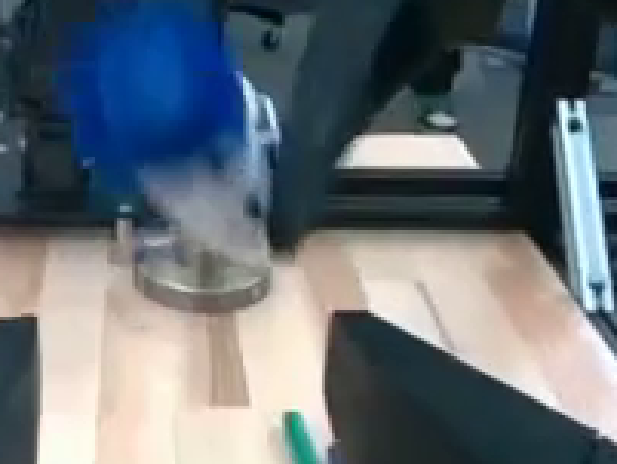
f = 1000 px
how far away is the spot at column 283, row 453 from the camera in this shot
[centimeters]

55.0 cm

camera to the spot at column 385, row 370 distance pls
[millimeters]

94 mm

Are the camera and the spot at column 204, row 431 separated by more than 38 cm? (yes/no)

yes

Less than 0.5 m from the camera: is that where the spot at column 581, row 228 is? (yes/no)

no

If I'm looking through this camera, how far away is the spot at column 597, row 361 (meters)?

0.664 m

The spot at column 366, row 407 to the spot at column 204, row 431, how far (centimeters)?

47.3 cm

